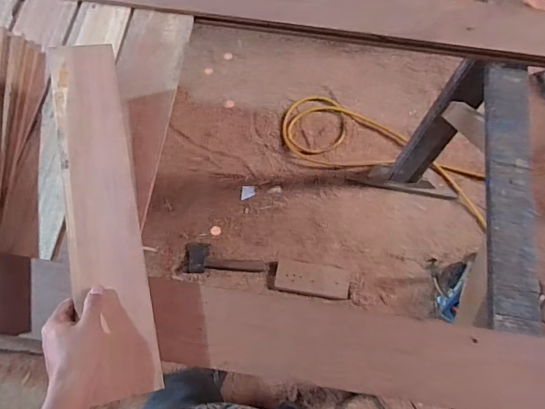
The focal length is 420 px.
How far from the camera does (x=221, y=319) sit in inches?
26.31

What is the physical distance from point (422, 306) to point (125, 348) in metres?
1.097

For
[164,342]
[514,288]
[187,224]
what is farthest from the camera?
[187,224]

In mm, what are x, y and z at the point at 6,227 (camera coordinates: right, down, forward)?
(-442, 39, 687)

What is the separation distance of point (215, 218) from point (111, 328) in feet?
3.234

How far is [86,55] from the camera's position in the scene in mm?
703

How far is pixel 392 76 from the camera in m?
1.720

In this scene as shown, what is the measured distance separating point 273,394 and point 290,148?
884mm

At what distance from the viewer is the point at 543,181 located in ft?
5.229

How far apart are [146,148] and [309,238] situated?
86.0 centimetres

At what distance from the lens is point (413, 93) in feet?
5.705

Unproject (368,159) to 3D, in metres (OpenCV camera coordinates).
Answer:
(0.356, -0.168, 1.617)

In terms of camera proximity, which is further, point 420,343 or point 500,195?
point 500,195

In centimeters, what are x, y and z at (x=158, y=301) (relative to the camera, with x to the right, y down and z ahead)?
(-18.2, 15.5, 66.6)

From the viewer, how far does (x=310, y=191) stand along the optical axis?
5.237 ft

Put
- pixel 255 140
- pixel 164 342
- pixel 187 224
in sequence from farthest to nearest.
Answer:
pixel 255 140, pixel 187 224, pixel 164 342

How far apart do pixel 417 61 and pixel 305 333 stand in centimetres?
142.3

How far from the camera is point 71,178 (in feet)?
2.064

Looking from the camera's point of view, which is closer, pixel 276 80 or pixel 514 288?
pixel 514 288

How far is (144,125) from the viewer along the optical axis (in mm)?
775

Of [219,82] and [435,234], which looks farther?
[219,82]

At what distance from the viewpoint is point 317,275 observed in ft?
4.741

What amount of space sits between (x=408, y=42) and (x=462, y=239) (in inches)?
34.32
